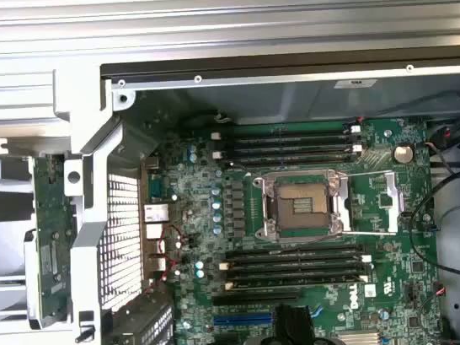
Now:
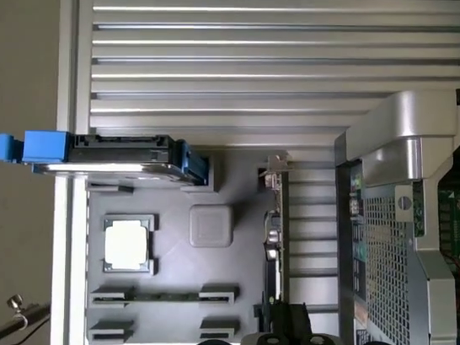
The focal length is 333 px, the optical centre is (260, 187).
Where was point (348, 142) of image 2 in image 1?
hidden
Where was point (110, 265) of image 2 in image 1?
out of view
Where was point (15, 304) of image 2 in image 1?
out of view
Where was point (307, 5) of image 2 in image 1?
out of view
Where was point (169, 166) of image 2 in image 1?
out of view
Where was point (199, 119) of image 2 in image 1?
[14, 111]
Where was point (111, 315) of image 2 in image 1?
out of view
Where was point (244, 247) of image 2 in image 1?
hidden
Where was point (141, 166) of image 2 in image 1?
out of view
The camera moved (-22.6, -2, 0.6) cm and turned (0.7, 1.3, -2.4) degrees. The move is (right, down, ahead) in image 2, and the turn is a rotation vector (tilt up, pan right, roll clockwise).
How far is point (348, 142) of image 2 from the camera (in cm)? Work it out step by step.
In image 1: hidden, so can't triangulate
Depth ≈ 31.4 cm
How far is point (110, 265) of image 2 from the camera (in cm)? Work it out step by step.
In image 1: out of view, so can't triangulate
Depth ≈ 34.6 cm
